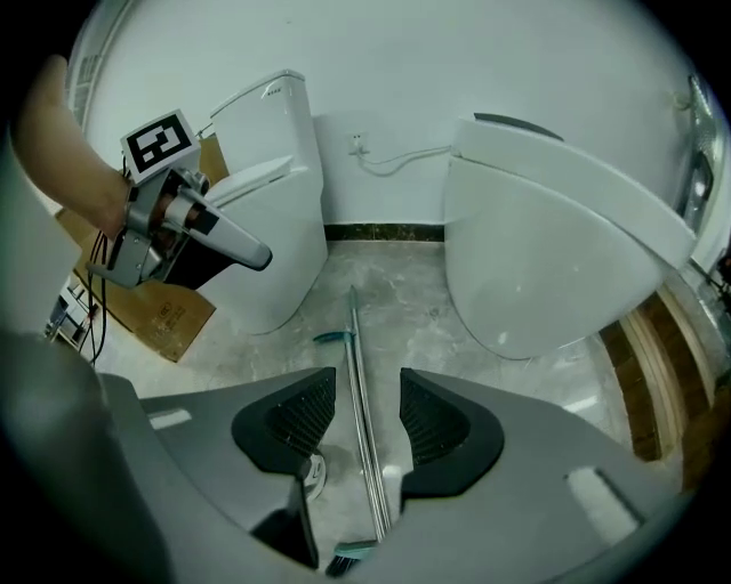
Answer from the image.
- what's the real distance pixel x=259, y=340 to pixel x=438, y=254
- 74.2 cm
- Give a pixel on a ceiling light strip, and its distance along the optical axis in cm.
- I can't tell, because I don't see any ceiling light strip.
